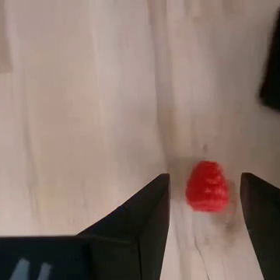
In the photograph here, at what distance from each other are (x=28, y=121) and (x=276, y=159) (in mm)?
146

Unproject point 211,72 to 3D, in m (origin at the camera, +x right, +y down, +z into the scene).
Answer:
(0.040, -0.038, 0.137)

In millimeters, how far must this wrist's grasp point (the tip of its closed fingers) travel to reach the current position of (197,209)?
33

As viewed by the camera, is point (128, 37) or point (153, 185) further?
point (128, 37)

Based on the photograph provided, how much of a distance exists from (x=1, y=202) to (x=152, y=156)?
0.314ft

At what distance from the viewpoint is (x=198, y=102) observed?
13.9cm

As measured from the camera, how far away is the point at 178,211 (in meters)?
0.145

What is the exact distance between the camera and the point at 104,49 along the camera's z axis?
15.0 cm

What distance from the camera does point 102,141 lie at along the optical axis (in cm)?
15.2

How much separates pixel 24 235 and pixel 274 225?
0.148 metres

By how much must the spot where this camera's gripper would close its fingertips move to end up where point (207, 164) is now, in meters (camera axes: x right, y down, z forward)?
(0.008, -0.005, 0.029)

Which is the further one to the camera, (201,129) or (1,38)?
(1,38)

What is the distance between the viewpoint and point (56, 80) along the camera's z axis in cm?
15.6

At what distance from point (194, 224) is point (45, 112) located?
109mm

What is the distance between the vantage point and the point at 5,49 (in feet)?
0.532

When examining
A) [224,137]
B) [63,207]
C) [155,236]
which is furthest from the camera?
[63,207]

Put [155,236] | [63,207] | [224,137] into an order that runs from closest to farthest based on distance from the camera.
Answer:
[155,236]
[224,137]
[63,207]

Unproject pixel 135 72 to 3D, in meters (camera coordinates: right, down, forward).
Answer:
(-0.002, -0.038, 0.146)

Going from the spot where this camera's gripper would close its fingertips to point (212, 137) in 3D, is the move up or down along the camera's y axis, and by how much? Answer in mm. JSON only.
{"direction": "up", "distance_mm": 20}

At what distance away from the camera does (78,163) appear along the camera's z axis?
0.511 feet

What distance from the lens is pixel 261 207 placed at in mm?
76

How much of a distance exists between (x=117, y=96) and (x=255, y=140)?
3.24 inches

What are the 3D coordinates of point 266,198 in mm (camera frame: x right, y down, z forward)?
(40, 18, 73)

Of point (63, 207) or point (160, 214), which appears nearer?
point (160, 214)

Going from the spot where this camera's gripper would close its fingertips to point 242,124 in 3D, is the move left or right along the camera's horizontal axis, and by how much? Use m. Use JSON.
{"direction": "right", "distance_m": 0.028}

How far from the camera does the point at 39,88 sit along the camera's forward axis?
6.25 inches

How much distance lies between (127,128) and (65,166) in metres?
0.043
